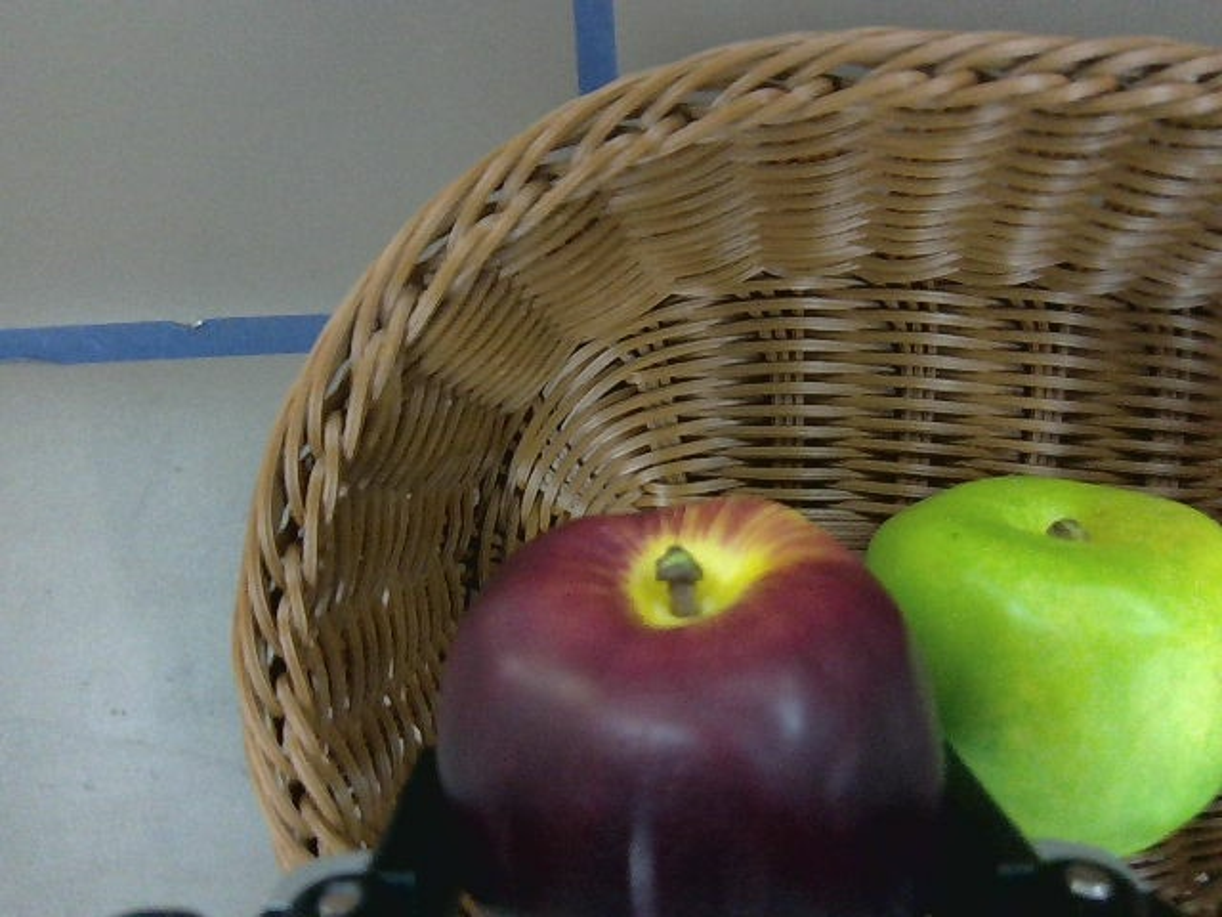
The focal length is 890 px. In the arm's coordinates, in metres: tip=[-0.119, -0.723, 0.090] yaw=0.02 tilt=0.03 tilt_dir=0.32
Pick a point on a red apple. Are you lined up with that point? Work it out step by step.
Red apple: at (684, 721)
Where the gripper would land: (680, 778)
Offset right in the image ≈ -0.002 m
Offset up in the image ≈ 0.027 m
Image right, in the arm's axes = (cos(yaw), sin(yaw)) = (cos(0.02), sin(0.02)) = (1.000, 0.020)
Image up, in the arm's axes = (-sin(yaw), cos(yaw)) = (-0.020, 1.000)
Move = offset right × image right + offset up × image up = -0.002 × (1.000, 0.020) + 0.027 × (-0.020, 1.000) = (-0.003, 0.027) m
Goal = tip + move = (-0.119, -0.723) + (-0.003, 0.027) = (-0.122, -0.696) m
Distance to move = √((-0.003)² + 0.027²) = 0.027 m
Lined up (within 0.02 m)? 0.027 ≥ 0.02, so no
